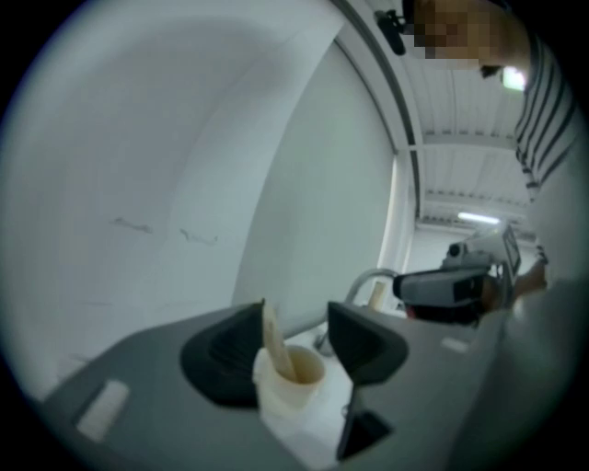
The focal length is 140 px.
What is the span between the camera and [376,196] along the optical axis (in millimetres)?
1010

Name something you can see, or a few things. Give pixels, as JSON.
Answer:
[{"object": "cup", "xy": [288, 384]}]

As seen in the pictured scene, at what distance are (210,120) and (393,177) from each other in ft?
6.265

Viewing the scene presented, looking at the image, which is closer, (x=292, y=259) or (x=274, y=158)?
(x=274, y=158)

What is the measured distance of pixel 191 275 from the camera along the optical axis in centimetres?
12.9

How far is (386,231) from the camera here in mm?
1374

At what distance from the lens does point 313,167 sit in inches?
18.15

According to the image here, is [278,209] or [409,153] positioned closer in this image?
[278,209]

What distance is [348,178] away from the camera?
64.5cm

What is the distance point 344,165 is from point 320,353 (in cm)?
73.5

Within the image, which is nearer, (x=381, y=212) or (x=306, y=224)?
(x=306, y=224)

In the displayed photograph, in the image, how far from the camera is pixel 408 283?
0.344 ft

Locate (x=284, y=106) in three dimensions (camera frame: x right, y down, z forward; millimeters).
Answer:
(-18, -204, 171)

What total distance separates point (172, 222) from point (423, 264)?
4.685m

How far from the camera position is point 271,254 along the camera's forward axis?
0.386m

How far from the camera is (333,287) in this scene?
675 millimetres

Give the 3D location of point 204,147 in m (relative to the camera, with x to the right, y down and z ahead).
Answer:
(-0.098, -0.095, 0.119)

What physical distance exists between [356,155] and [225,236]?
82.5 cm
